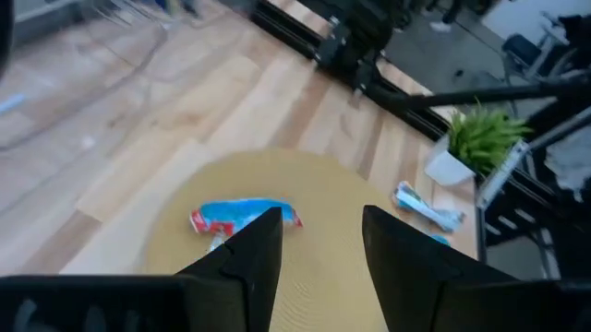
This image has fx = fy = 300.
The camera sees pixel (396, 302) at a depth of 7.9 cm.
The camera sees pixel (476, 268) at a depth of 6.2 cm.
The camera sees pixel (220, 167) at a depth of 39.3 cm.
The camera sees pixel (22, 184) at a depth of 29.1 cm.
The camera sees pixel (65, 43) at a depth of 39.7 cm.
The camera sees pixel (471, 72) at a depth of 307.2 cm.
